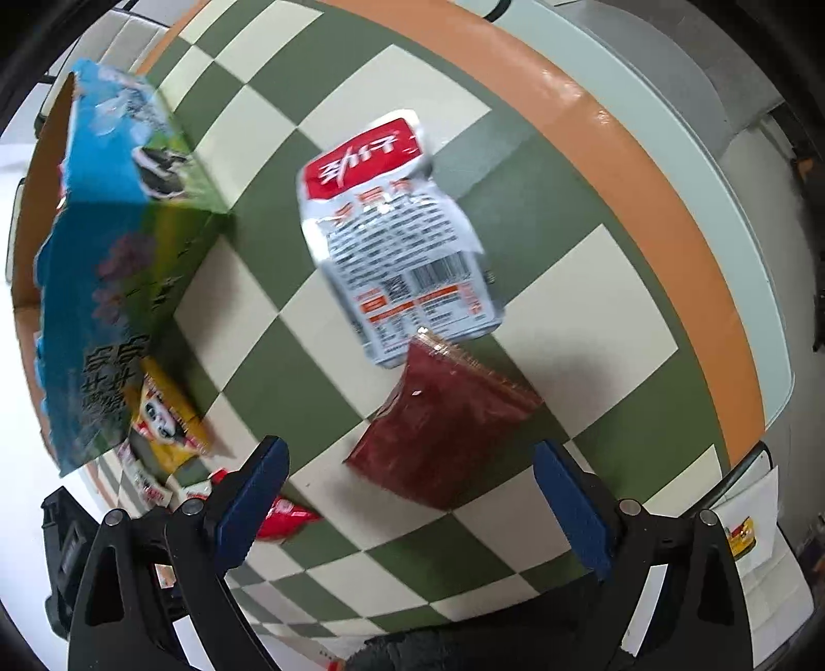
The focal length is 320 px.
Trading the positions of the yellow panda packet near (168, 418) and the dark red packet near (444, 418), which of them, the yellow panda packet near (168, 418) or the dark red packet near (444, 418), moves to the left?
the dark red packet

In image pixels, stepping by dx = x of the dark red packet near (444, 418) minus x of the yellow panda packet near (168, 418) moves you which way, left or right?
right

